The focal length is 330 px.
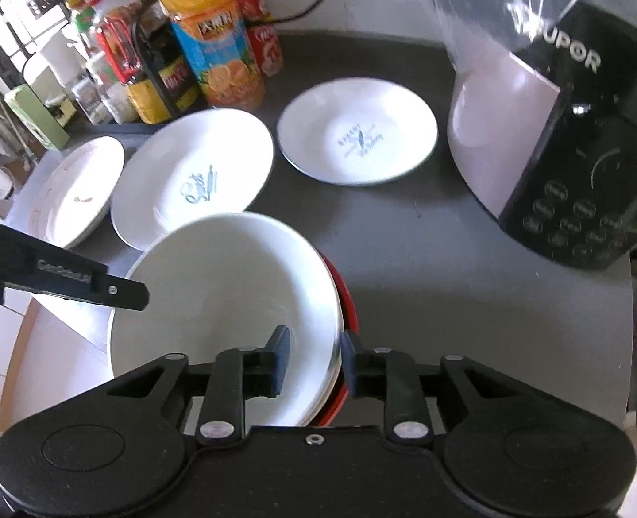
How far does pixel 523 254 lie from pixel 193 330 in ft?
0.987

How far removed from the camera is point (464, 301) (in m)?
0.275

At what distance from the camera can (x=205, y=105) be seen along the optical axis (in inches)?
16.54

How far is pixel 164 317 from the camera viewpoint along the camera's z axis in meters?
0.188

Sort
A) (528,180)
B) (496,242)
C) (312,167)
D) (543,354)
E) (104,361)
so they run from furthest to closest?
1. (104,361)
2. (312,167)
3. (496,242)
4. (543,354)
5. (528,180)

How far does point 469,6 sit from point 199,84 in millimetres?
343

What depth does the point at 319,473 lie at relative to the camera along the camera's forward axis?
0.153 ft

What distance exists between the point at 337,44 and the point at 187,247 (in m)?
0.411

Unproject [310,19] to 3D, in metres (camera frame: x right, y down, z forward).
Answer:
(-0.011, -0.368, 0.411)

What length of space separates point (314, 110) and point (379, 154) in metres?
0.103

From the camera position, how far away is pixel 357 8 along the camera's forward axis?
1.216 feet

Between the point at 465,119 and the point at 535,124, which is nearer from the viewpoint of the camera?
the point at 535,124

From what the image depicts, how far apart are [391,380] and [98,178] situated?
0.501 meters

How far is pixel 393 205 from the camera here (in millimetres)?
326

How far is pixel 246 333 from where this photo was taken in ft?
0.665

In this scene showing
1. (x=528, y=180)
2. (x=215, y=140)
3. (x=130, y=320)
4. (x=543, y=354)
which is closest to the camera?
(x=130, y=320)

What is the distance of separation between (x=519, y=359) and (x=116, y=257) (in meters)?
0.446

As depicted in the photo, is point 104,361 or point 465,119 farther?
point 104,361

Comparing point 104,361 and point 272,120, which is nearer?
point 272,120

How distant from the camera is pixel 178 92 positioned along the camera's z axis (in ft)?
1.219

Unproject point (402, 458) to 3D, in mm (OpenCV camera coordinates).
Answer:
(15, 35, 50)

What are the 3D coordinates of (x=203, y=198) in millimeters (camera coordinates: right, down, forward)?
(-131, -69, 356)

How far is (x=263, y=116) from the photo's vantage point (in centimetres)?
41.3
